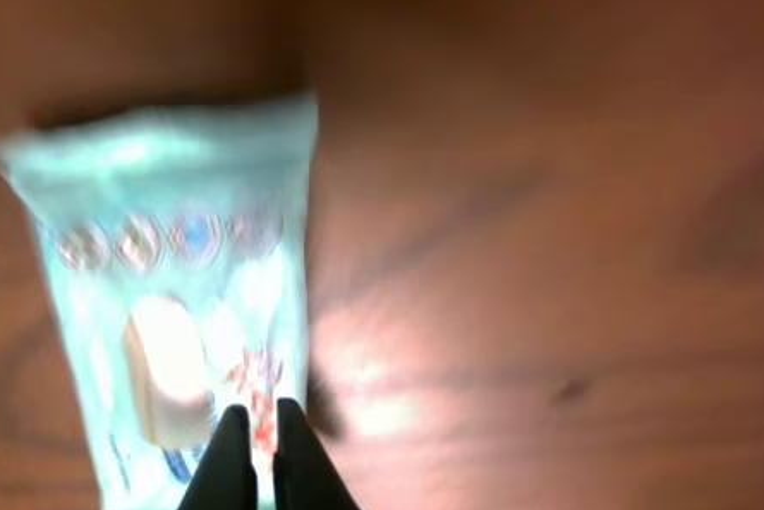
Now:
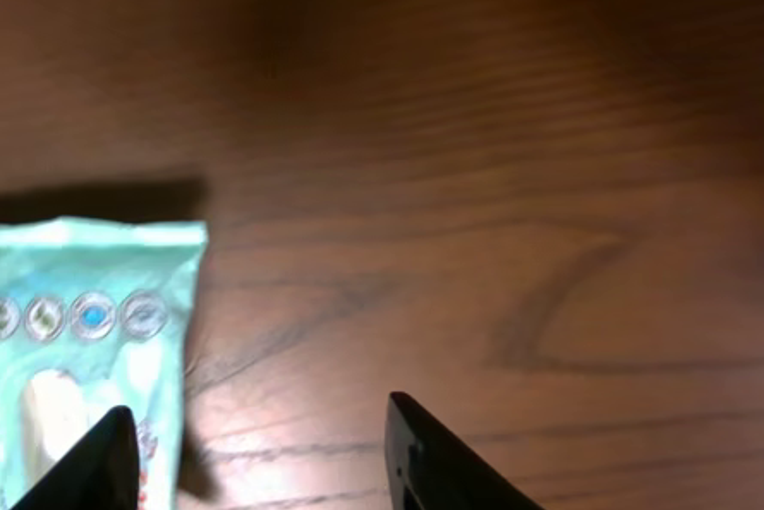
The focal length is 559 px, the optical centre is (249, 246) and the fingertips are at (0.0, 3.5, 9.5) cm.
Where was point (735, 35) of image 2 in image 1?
out of view
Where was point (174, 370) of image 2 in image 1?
[296, 283]
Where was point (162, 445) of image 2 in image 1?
[288, 369]
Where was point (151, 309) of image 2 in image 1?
[265, 222]
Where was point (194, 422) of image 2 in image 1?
[313, 353]
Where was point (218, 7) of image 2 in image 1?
out of view
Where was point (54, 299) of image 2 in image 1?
[148, 221]
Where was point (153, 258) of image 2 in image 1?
[259, 162]
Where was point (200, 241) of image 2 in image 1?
[306, 132]
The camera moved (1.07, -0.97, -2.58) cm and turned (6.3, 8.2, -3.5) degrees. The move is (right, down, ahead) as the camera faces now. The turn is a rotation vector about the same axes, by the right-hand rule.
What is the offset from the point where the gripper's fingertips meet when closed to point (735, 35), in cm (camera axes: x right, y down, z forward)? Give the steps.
Same point in image 1: out of view, so can't triangulate
Estimated depth ≈ 19.0 cm
Right of the camera ≈ 16.8 cm
Down from the camera ≈ -7.3 cm
Offset = (right, down, depth) - fingertips = (16.8, -7.3, 19.0) - (0.0, 3.5, 9.5) = (16.8, -10.8, 9.5) cm
Between the fingers? no
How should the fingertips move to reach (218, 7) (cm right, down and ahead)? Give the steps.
Same point in image 1: out of view, so can't triangulate
Estimated depth ≈ 18.4 cm
Right of the camera = (x - centre x) * depth / focal length = (218 - 249) * 18.4 / 559 = -1.0 cm
Down from the camera = (y - centre y) * depth / focal length = (7 - 246) * 18.4 / 559 = -7.9 cm
Offset = (right, down, depth) - fingertips = (-1.0, -7.9, 18.4) - (0.0, 3.5, 9.5) = (-1.0, -11.4, 8.9) cm
Between the fingers? no
